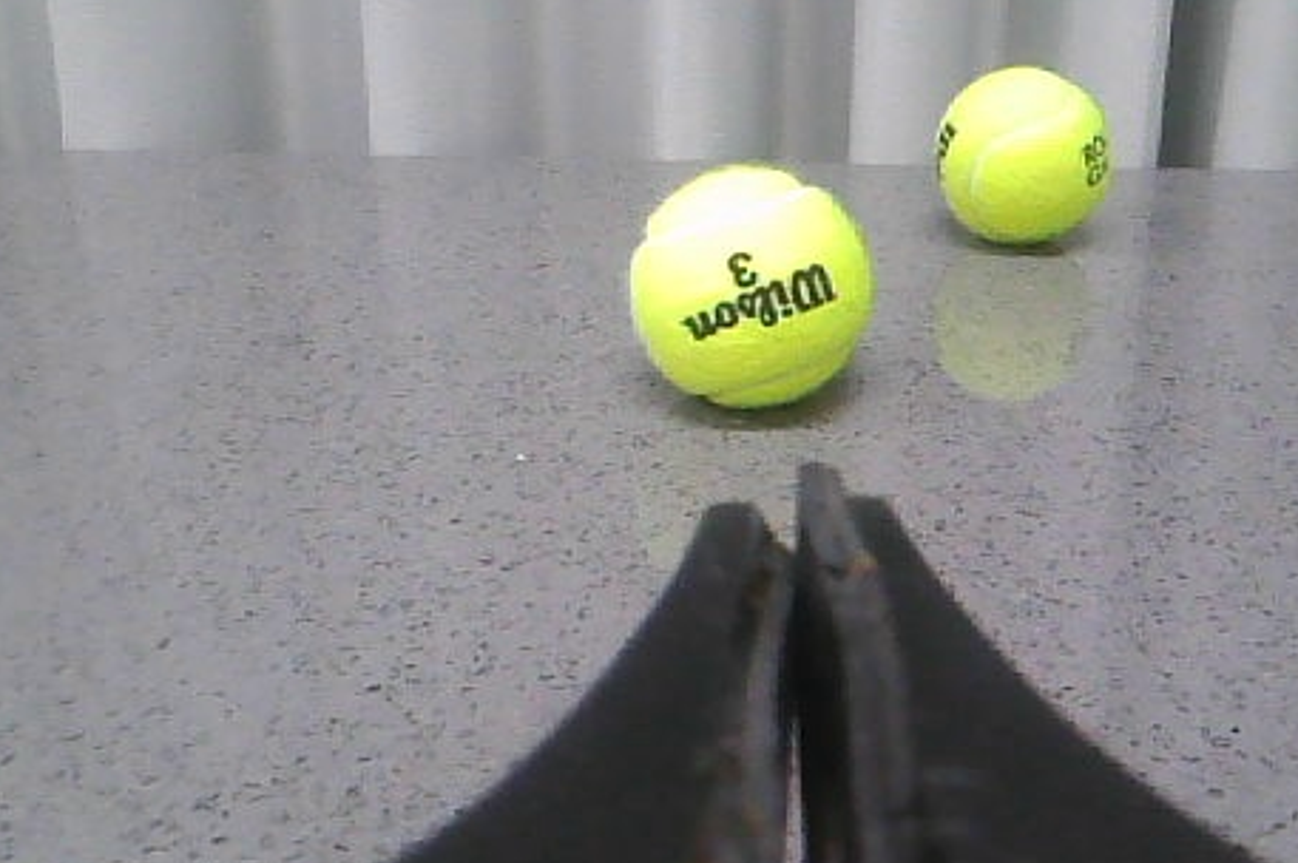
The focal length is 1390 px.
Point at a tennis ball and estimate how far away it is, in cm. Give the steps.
Location: (751, 282)
Edges: (697, 392), (802, 182)
Span in pixels = sqrt((802 - 697)**2 + (392 - 182)**2) = 235 px
Real span ~ 6.5 cm
Depth = focal length * real span / span in pixels = 1390 * 6.5 / 235 = 38.4 cm
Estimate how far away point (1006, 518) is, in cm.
33.9
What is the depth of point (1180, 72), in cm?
68.6
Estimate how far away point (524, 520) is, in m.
0.335
